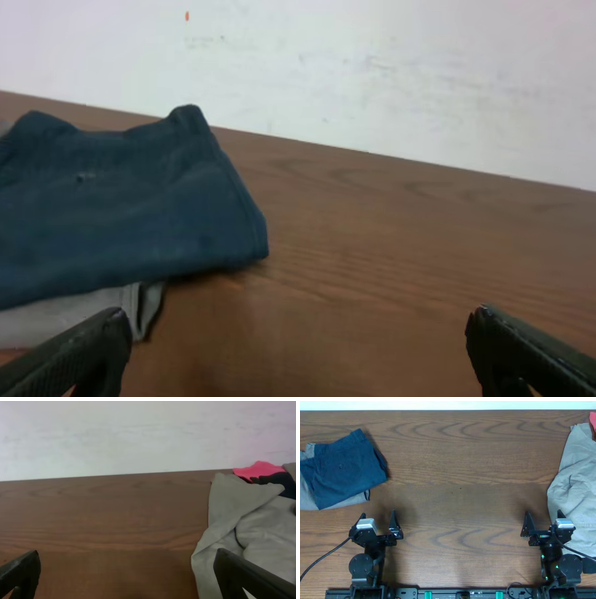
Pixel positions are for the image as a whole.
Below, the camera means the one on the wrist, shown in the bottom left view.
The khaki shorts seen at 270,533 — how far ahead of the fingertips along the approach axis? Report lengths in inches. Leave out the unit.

7

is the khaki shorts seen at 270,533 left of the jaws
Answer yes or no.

no

